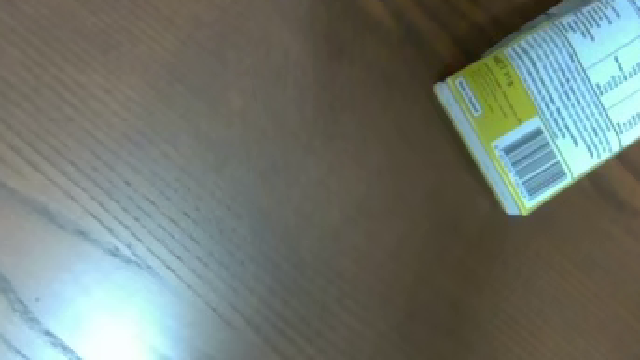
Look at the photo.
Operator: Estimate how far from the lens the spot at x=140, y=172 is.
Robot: That's 12.5 in.
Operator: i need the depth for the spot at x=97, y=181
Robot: That's 12.4 in.
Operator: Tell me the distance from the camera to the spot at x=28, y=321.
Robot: The spot at x=28, y=321 sits about 12.4 in away.
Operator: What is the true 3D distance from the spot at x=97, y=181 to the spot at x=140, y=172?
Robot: It's about 0.9 in.
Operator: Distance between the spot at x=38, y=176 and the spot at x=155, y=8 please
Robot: Approximately 4.3 in.
